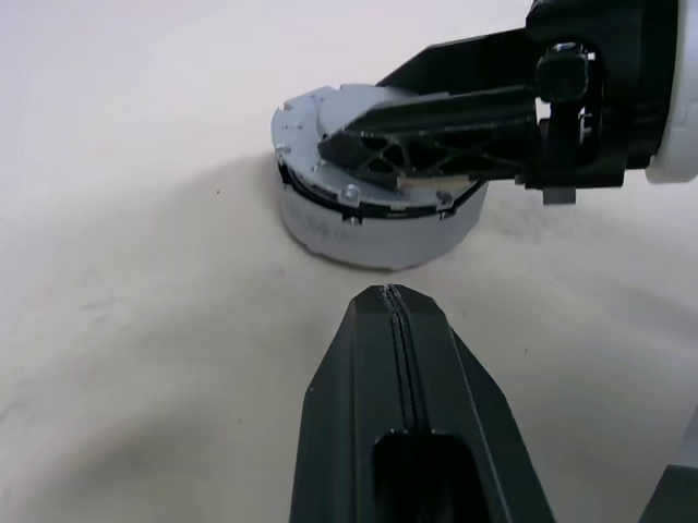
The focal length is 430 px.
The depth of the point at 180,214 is 7.1 inches.
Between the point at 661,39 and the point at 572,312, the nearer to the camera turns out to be the point at 661,39.
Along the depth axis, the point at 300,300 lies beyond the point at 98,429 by 1.5 inches.
